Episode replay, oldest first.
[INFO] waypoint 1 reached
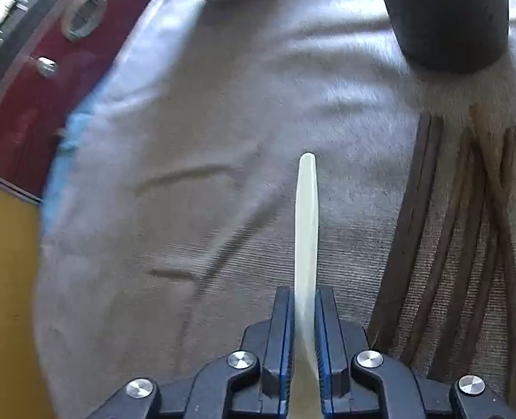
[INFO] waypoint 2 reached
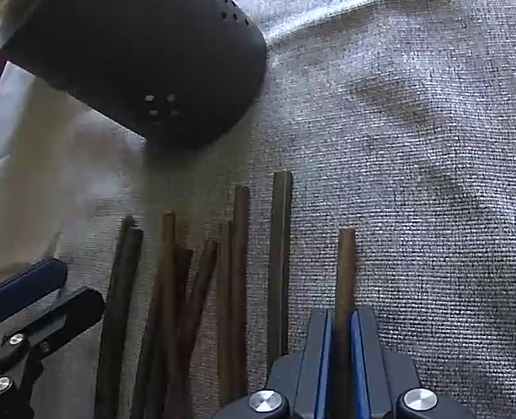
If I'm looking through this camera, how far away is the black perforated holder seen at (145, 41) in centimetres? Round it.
13 cm.
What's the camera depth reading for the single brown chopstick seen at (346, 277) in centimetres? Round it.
Looks like 13 cm.
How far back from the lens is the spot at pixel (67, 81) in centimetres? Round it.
The camera is 14 cm from the spot at pixel (67, 81).
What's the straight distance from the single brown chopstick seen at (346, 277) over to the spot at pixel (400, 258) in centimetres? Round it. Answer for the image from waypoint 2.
Straight line: 2 cm.
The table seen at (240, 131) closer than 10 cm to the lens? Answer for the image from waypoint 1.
no
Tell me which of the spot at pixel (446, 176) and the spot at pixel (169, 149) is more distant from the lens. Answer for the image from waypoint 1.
The spot at pixel (169, 149) is deeper.
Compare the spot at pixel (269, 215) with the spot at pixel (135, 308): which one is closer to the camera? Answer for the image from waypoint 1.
The spot at pixel (269, 215) is closest.
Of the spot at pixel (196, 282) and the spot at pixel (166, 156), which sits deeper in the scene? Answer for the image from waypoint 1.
The spot at pixel (166, 156) is the farther one.
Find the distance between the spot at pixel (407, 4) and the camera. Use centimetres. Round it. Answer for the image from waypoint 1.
Close to 13 cm.
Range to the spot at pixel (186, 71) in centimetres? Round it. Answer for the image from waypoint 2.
The depth is 15 cm.
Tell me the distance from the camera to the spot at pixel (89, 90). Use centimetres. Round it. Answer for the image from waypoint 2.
14 cm, roughly.
